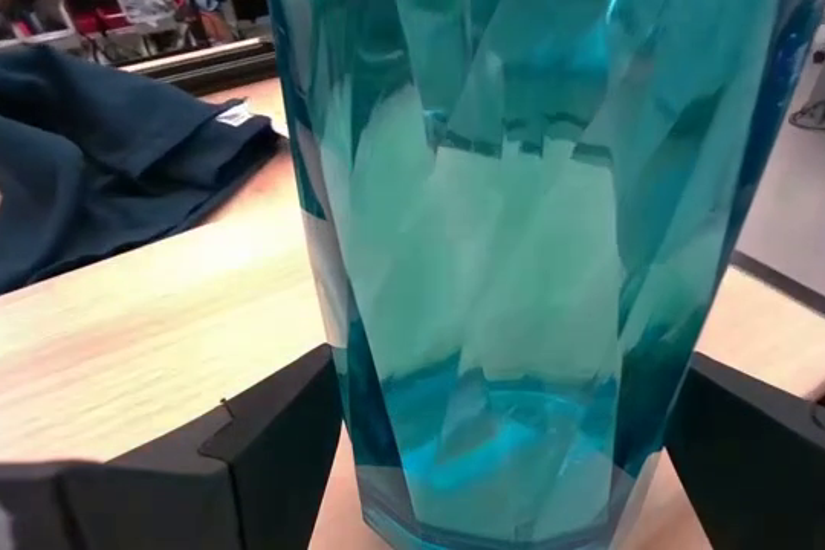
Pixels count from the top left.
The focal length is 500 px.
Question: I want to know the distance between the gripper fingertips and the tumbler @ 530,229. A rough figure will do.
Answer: 2 in

